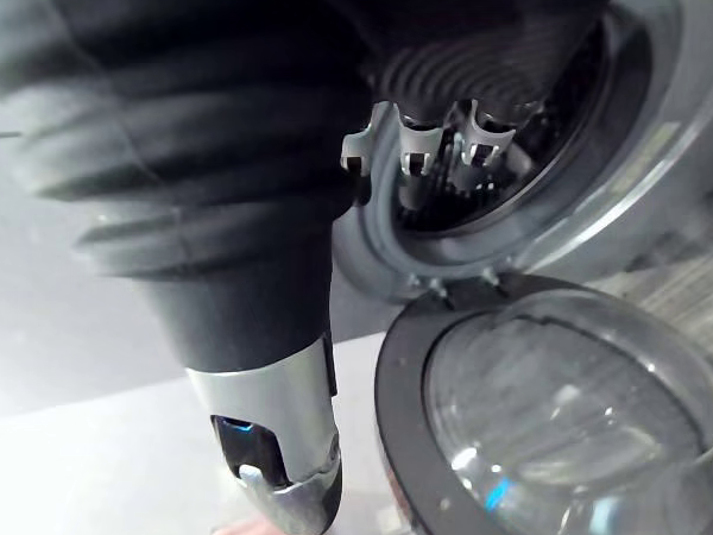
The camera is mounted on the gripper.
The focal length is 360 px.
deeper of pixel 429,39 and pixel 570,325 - Pixel 570,325.
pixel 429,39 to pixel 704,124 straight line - 57.4 centimeters.
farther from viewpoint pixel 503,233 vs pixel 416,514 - Pixel 503,233.
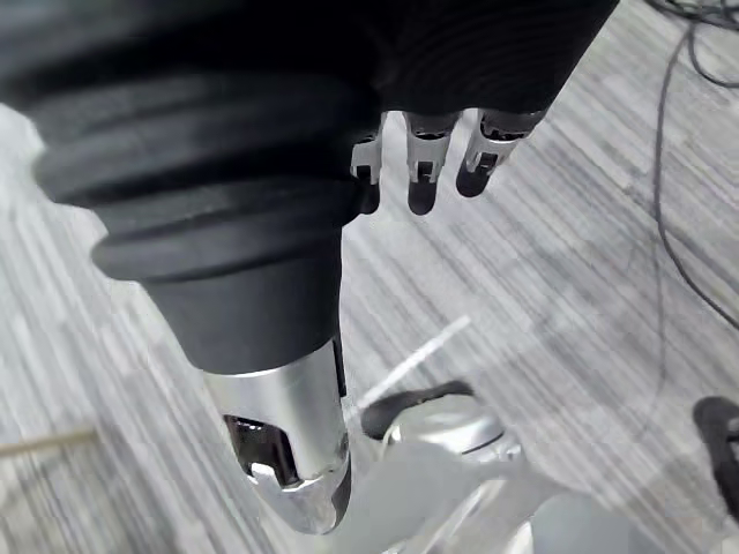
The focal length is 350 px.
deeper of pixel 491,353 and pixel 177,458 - Pixel 177,458.
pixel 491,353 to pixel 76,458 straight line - 84.2 centimeters.
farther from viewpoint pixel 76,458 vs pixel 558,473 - Pixel 76,458.
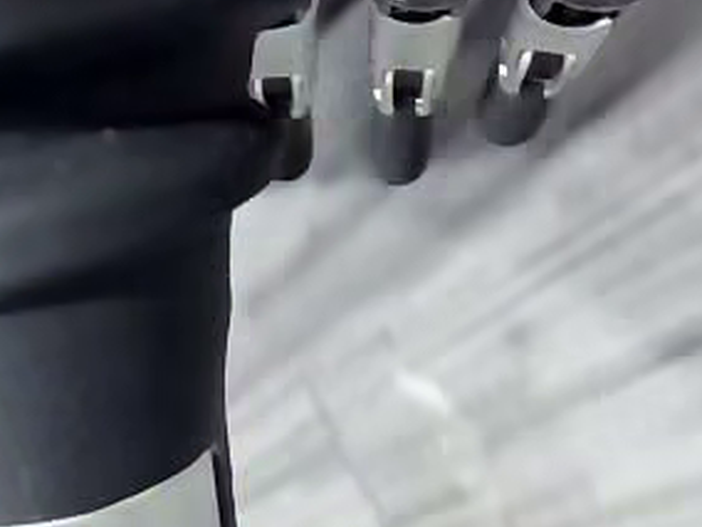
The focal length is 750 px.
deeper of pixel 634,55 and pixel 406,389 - Pixel 406,389.
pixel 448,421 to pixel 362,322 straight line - 12.8 centimeters.
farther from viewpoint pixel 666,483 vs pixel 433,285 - Pixel 433,285.
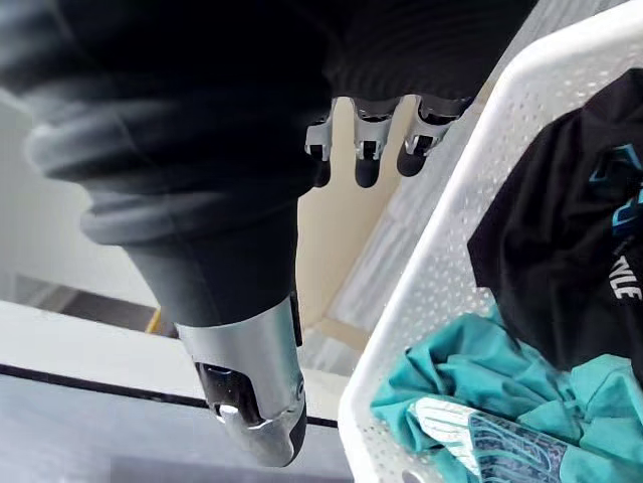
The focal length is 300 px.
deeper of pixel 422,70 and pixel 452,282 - Pixel 452,282.
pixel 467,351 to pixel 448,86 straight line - 27.3 centimeters.
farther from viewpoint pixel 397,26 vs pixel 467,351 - Pixel 467,351.
